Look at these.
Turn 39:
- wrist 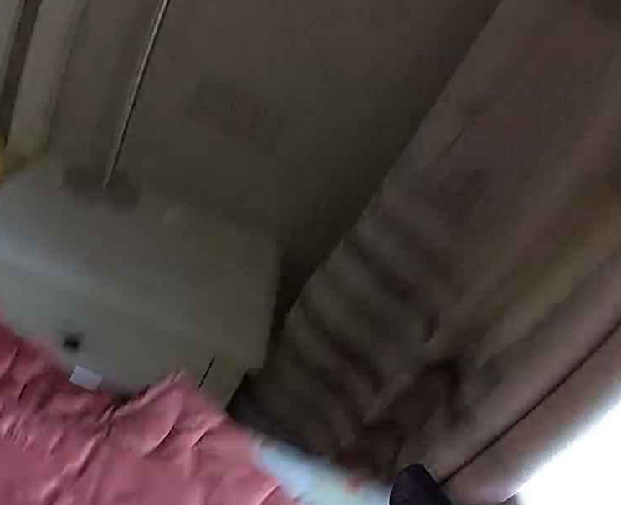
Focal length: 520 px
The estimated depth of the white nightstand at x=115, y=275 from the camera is 0.727 m.
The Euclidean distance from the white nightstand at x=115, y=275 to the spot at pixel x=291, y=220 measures 0.419 m.
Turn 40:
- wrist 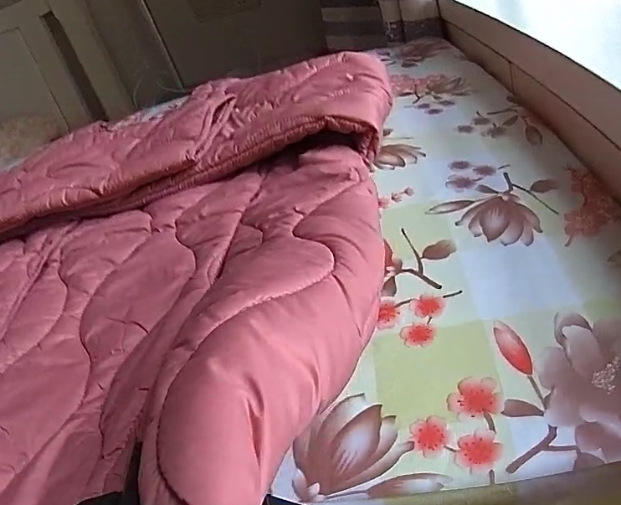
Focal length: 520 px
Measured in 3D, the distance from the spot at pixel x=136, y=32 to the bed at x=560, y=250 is 1.299 m.
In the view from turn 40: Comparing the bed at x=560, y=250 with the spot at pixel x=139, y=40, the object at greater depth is the spot at pixel x=139, y=40.
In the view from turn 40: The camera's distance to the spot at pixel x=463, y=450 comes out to 0.164 m.
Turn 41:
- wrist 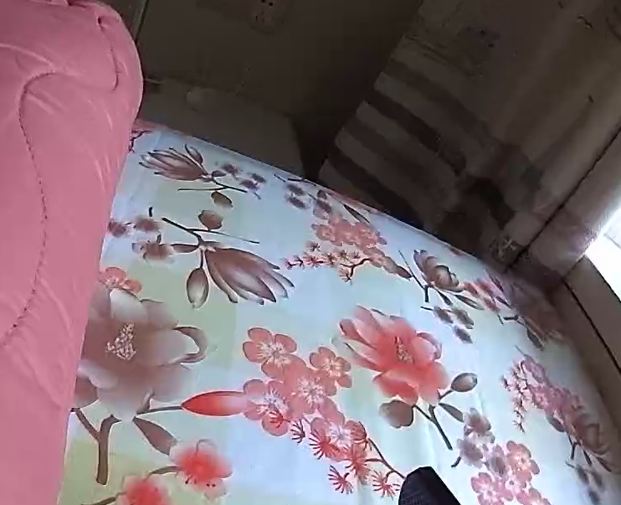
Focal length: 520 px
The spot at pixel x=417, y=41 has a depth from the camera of 0.785 m.
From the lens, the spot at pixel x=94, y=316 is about 0.186 m away.
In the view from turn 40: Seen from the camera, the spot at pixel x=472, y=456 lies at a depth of 0.161 m.
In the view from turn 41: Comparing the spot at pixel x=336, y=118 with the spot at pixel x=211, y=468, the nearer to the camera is the spot at pixel x=211, y=468.
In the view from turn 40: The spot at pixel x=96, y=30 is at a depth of 1.225 m.
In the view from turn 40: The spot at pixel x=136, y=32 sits 1.246 m from the camera.
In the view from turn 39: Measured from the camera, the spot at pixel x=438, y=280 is 0.671 m away.
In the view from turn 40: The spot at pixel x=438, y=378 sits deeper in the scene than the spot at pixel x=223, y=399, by 0.084 m.
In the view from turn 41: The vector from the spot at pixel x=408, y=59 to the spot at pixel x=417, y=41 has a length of 0.036 m.
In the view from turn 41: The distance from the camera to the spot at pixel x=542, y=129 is 0.560 m.
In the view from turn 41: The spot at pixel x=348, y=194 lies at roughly 0.862 m from the camera.
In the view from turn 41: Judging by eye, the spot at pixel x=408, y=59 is 0.796 m from the camera.
